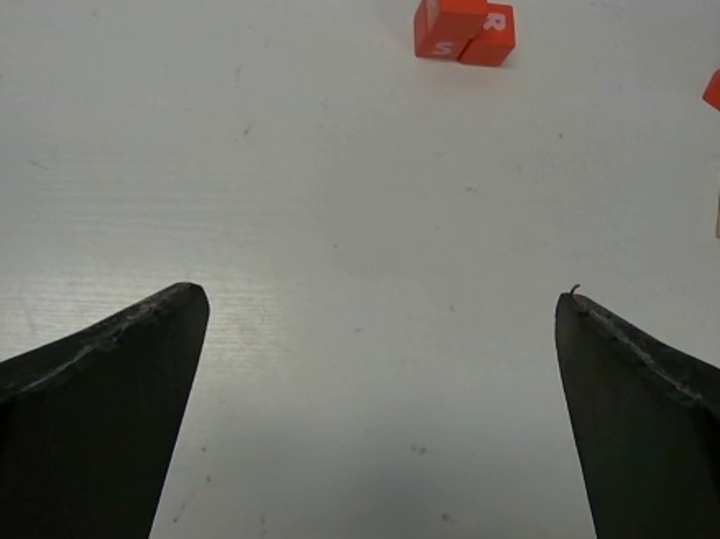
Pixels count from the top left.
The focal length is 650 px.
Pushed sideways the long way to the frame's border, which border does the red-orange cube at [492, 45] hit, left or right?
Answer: Left.
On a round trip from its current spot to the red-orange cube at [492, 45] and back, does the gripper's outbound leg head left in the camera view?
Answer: No.
